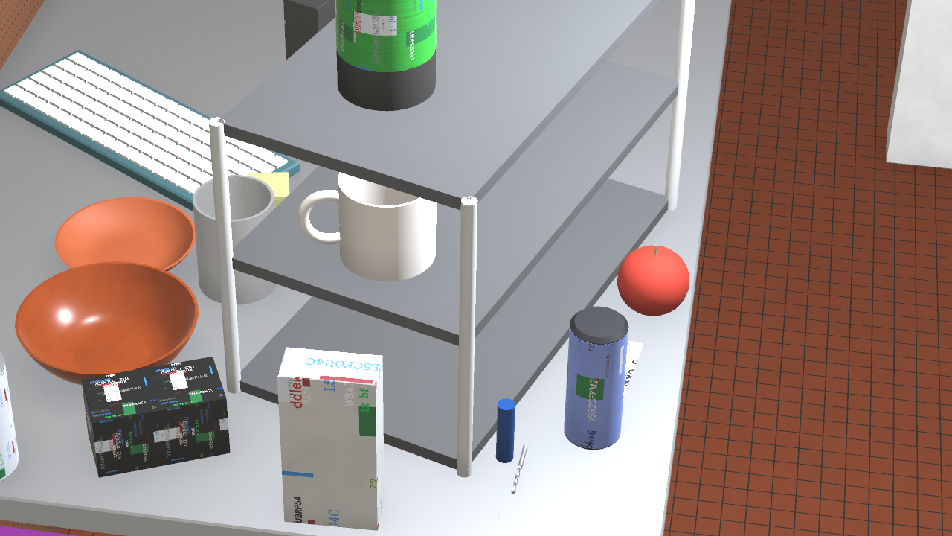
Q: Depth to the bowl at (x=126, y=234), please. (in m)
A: It's about 2.24 m away.
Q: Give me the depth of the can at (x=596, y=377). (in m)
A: 1.93 m from the camera.
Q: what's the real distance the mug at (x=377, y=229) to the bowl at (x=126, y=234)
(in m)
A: The distance is about 0.44 m.
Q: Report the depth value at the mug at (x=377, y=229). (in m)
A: Maybe 1.90 m.
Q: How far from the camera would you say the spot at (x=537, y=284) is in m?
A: Its depth is about 2.17 m.
